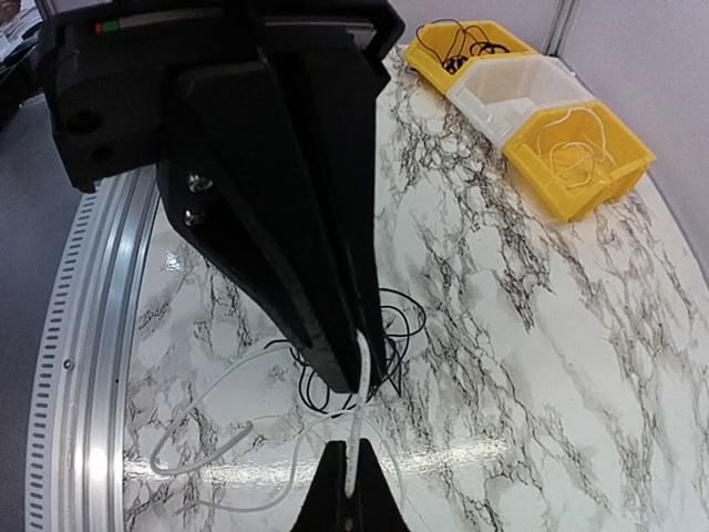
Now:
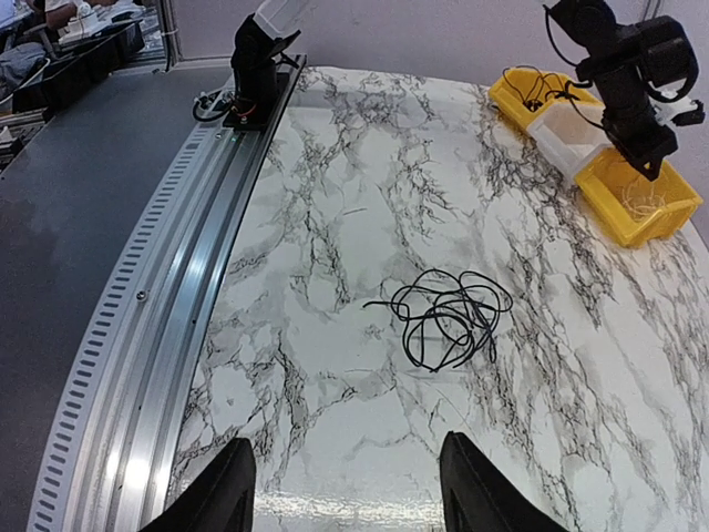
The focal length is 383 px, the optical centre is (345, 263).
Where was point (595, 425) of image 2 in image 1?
[524, 441]
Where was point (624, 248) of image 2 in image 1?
[564, 223]
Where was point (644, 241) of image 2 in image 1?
[588, 210]
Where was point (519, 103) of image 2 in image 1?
[437, 65]
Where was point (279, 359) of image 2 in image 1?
[192, 414]
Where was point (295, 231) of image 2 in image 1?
[194, 269]
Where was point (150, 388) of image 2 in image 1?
[91, 454]
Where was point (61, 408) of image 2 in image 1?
[28, 480]
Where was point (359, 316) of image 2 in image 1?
[262, 358]
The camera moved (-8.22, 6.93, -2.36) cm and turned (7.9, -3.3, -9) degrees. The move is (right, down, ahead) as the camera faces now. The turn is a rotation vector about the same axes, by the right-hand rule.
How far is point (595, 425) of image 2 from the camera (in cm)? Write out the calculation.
Match in image 1: (524, 441)
Lens distortion: too large to triangulate
Depth by eye ≈ 27.0 cm
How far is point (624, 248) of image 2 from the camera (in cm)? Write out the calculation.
Match in image 1: (564, 223)
Lens distortion: too large to triangulate
Depth by eye ≈ 41.0 cm
